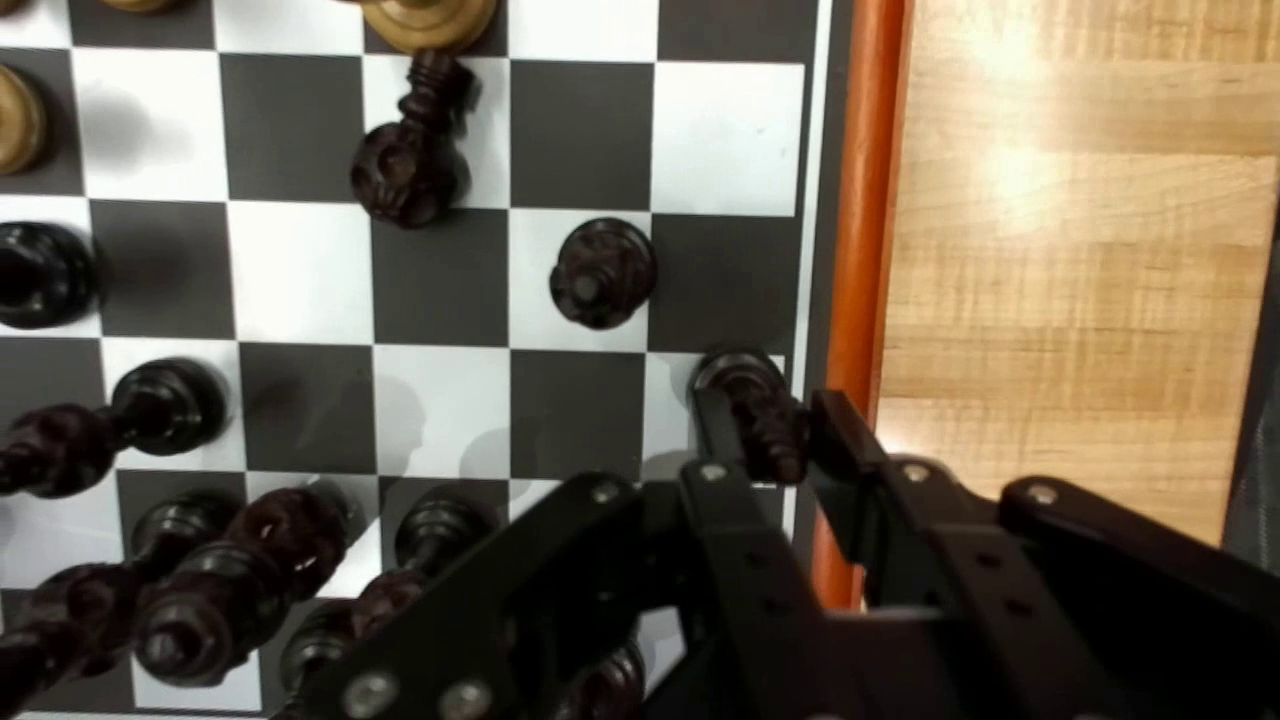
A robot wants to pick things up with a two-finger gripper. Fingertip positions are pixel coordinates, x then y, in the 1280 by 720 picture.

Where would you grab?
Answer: [[533, 204], [660, 352]]

